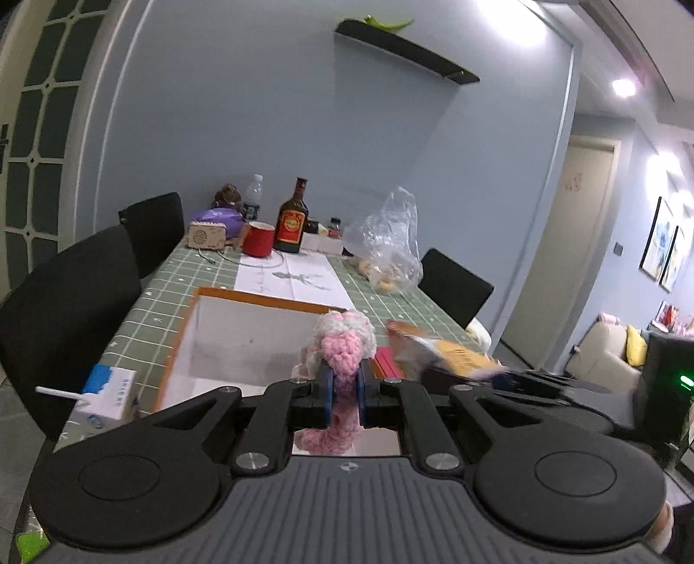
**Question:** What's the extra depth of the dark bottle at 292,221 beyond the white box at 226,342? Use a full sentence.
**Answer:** The camera's distance to the dark bottle at 292,221 is greater than its distance to the white box at 226,342 by 22.9 in.

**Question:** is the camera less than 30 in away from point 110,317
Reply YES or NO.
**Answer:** YES

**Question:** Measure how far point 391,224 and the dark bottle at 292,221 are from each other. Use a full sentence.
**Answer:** The segment joining point 391,224 and the dark bottle at 292,221 has a length of 13.3 in.

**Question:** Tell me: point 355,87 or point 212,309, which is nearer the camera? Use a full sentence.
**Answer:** In this photo, of point 355,87 and point 212,309, the one closer to the camera is point 212,309.

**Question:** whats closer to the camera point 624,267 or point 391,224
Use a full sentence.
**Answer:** Measured from the camera, the closer of point 624,267 and point 391,224 is point 391,224.

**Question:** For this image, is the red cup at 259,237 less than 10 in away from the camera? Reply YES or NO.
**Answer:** NO

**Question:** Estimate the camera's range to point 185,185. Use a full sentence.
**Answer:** The camera is separated from point 185,185 by 40.0 in.

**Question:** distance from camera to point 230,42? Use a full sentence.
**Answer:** The camera sees point 230,42 at a depth of 33.2 in.

